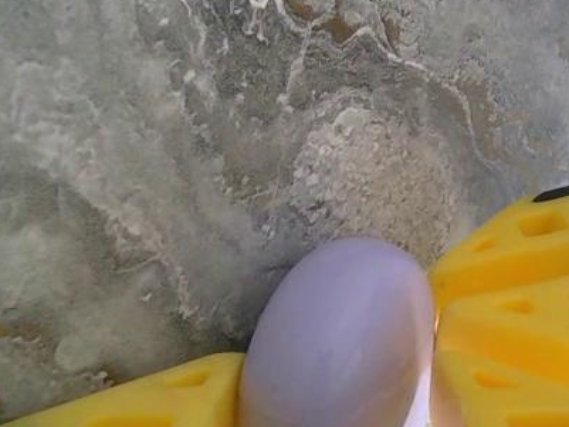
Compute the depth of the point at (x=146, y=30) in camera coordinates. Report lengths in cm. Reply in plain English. The distance from the camera to the point at (x=146, y=30) is 7 cm.
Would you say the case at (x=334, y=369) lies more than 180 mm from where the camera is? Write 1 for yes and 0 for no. 0
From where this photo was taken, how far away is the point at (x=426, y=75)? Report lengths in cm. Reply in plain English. The z-distance from the camera to the point at (x=426, y=75) is 12 cm.
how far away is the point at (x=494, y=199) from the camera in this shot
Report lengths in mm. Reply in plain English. Looking through the camera, the point at (x=494, y=199) is about 152 mm away.
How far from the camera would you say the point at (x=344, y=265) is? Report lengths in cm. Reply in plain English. In this image, the depth of the point at (x=344, y=265) is roughly 9 cm.
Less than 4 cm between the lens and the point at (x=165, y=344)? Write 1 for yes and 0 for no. 0
